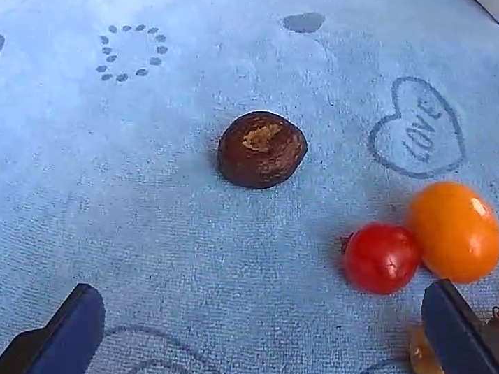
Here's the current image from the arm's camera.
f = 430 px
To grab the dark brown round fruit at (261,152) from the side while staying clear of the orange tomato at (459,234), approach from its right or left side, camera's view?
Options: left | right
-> left
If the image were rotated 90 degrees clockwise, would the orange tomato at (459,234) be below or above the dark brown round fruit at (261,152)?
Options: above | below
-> below
